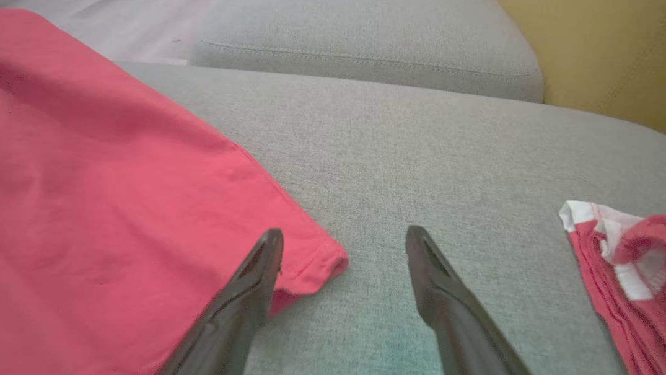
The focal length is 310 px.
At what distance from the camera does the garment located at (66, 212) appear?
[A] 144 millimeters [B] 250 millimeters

A

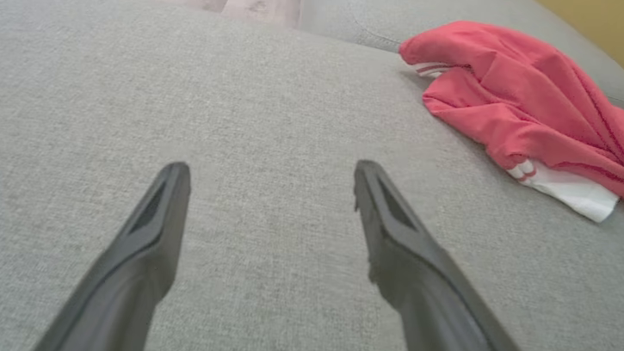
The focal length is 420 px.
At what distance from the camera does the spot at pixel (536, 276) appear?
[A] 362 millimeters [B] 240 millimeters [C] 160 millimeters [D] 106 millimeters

B

